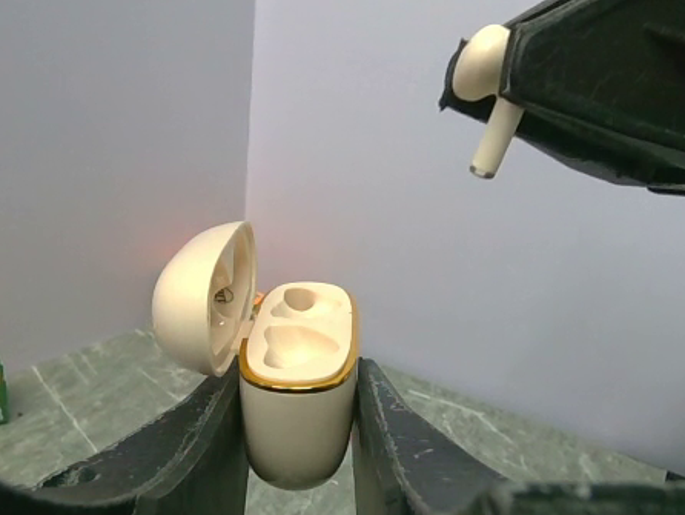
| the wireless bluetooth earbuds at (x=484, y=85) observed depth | 0.134 meters. |
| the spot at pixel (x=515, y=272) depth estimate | 0.769 meters. |
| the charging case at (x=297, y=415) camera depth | 0.106 meters. |
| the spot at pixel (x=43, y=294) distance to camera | 0.745 meters. |
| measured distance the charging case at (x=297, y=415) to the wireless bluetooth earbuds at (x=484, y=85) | 0.082 meters. |
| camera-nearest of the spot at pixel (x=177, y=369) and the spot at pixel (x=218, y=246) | The spot at pixel (x=218, y=246). |
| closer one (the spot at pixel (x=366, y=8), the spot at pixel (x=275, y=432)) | The spot at pixel (x=275, y=432). |
